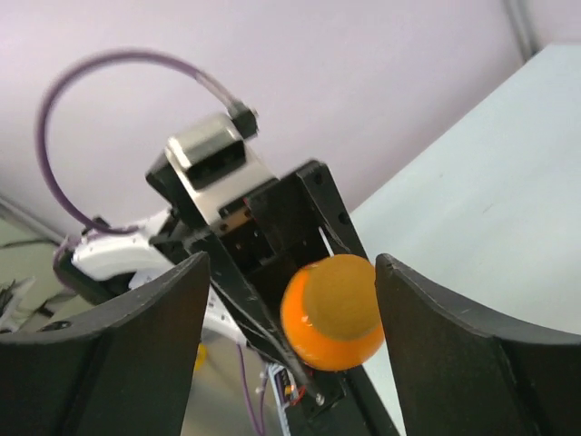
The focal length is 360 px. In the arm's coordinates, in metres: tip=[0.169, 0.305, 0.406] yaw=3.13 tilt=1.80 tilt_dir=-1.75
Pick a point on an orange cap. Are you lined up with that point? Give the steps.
Orange cap: pixel (340, 292)
Spot straight below the gripper: (360, 329)
Error right in the picture ≈ -0.001 m
Error up in the picture ≈ 0.014 m
Picture right, in the arm's axes = (cos(yaw), sin(yaw)) = (cos(3.13), sin(3.13)) = (-1.000, 0.012)
Picture up, in the arm's axes = (-sin(yaw), cos(yaw)) = (-0.012, -1.000)
Move = error right * picture right + error up * picture up = -0.001 * (-1.000, 0.012) + 0.014 * (-0.012, -1.000) = (0.001, -0.014) m
New position = tip + move = (0.169, 0.305) + (0.001, -0.014) = (0.170, 0.291) m
Length of the move = sqrt(0.001^2 + (-0.014)^2) = 0.014 m
Lined up (within 0.02 m)? 0.014 < 0.02, so yes
